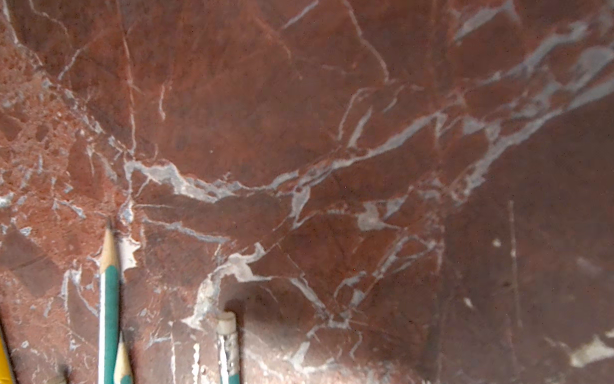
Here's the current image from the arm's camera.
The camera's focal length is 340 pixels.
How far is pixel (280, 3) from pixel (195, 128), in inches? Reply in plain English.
The 3D distance between pixel (280, 3) and pixel (195, 128) comes to 1.8 in.

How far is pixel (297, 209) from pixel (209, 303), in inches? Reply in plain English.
The 3D distance between pixel (297, 209) and pixel (209, 303) comes to 1.8 in.

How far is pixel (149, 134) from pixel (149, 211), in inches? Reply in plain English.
The 3D distance between pixel (149, 134) and pixel (149, 211) comes to 1.1 in.

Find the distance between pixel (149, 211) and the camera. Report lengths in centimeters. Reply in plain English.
In camera coordinates, pixel (149, 211) has a depth of 12.1 cm.

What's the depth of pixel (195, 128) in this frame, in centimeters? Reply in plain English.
The camera sees pixel (195, 128) at a depth of 11.7 cm.

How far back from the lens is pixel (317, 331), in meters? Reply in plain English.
The distance from the camera to pixel (317, 331) is 0.115 m.

